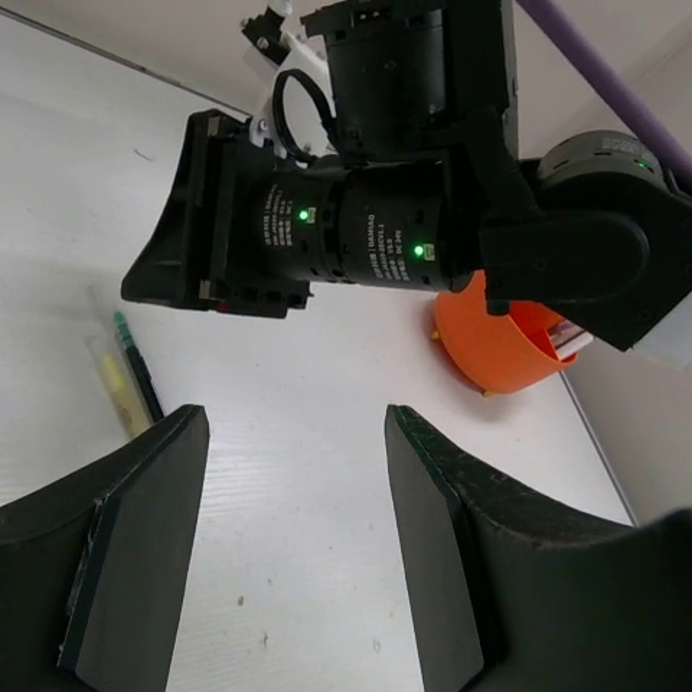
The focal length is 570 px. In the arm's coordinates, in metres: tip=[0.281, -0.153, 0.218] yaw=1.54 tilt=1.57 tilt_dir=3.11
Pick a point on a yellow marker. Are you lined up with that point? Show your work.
Yellow marker: at (113, 374)
Going straight down, the gripper lands at: (62, 603)
Error right in the picture ≈ -0.005 m (as if seen from straight overhead; perspective puts the point's pixel right of the landing spot)
Error up in the picture ≈ 0.142 m
Picture right, in the arm's axes = (cos(yaw), sin(yaw)) = (cos(1.54), sin(1.54)) = (0.031, 1.000)
Picture up, in the arm's axes = (-sin(yaw), cos(yaw)) = (-1.000, 0.031)
Move = error right * picture right + error up * picture up = -0.005 * (0.031, 1.000) + 0.142 * (-1.000, 0.031) = (-0.142, -0.001) m
Goal = tip + move = (0.281, -0.153) + (-0.142, -0.001) = (0.139, -0.154) m
Length of the move = sqrt((-0.142)^2 + (-0.001)^2) = 0.142 m
Lined up (within 0.02 m)? 0.142 >= 0.02, so no
